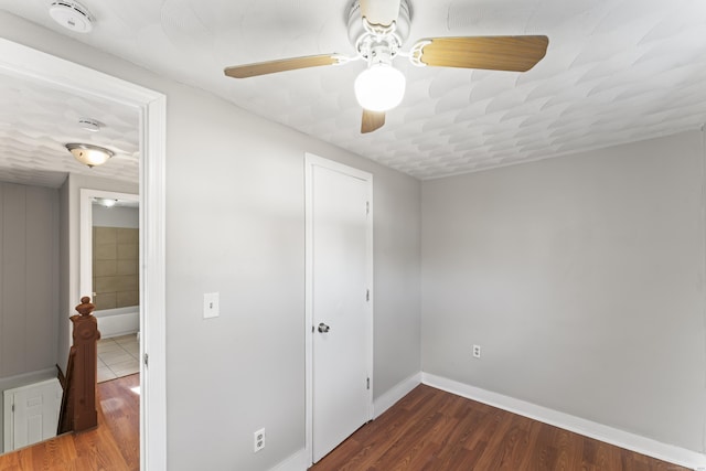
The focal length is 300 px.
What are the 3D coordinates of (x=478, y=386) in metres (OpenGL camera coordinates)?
(1.23, -1.48, -2.93)

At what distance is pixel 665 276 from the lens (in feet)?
6.91

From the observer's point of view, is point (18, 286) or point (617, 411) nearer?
point (617, 411)

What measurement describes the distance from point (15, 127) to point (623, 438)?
4644mm

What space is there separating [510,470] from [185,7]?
3012 millimetres

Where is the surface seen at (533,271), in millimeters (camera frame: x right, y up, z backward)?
(1607, -324, -2664)

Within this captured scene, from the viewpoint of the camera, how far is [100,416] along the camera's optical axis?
2.73 meters

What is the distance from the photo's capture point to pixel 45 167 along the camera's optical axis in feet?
9.23

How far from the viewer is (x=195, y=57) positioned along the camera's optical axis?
1255mm

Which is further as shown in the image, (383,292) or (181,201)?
(383,292)

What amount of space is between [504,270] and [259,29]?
270cm

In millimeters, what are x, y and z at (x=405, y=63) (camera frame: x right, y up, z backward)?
(223, 734, -1275)

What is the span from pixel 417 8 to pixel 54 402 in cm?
534

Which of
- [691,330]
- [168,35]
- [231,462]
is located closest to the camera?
[168,35]

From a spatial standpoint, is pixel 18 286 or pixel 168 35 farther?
pixel 18 286

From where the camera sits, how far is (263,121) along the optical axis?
1819mm

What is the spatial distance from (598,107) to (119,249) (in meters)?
6.74

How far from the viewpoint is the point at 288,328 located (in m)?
1.95

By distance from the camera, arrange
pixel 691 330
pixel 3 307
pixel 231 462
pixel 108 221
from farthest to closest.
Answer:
1. pixel 108 221
2. pixel 3 307
3. pixel 691 330
4. pixel 231 462

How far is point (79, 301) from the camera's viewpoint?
10.8 feet

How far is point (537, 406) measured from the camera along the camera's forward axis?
260 cm

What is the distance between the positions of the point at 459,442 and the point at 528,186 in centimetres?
221

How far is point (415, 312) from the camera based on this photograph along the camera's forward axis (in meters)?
3.24
